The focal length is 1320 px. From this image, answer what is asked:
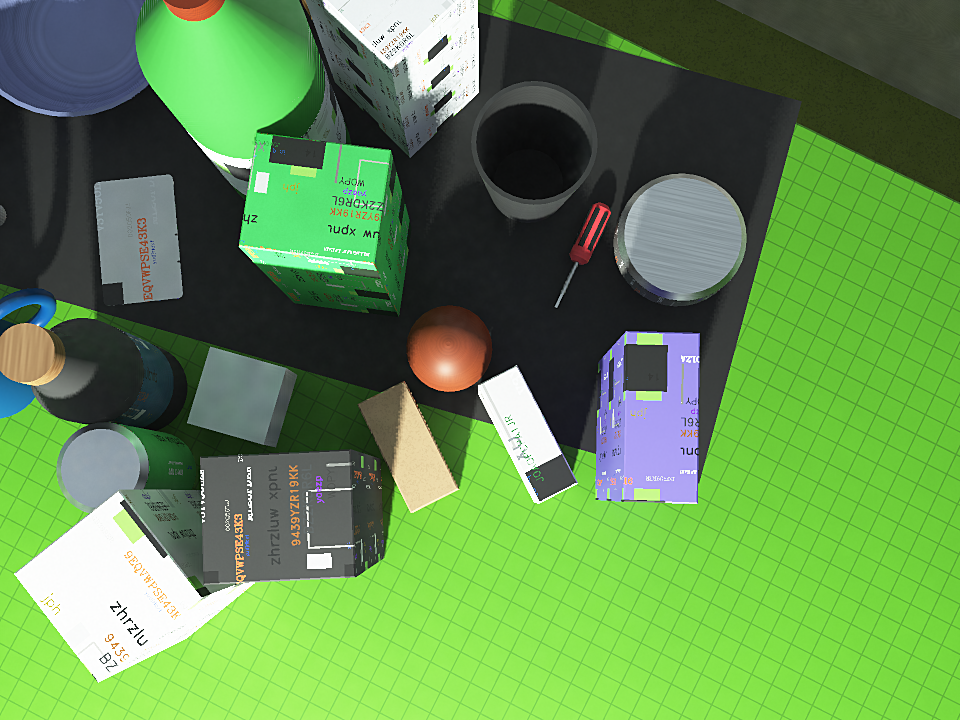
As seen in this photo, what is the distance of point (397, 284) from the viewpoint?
846mm

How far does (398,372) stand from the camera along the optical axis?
2.917ft

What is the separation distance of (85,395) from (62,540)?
3.39 inches

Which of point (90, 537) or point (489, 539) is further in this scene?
point (489, 539)

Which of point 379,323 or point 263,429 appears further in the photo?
point 379,323

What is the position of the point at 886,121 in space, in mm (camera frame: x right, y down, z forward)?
(480, -282, 1554)

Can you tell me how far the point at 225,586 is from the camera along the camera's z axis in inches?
29.03

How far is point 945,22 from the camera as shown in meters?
1.36

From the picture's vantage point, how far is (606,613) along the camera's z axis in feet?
2.87

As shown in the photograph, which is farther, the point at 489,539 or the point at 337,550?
the point at 489,539

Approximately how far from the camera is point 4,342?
659 millimetres

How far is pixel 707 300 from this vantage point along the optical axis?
0.89m

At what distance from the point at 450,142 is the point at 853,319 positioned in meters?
0.30

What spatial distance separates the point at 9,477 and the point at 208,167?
248 millimetres

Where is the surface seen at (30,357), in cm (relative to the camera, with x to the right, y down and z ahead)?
(-22.5, -0.1, 65.8)

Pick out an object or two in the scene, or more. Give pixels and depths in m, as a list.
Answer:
- card (138,240): 0.898 m

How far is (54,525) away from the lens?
88.0 centimetres

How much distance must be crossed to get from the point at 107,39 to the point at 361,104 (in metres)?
0.18
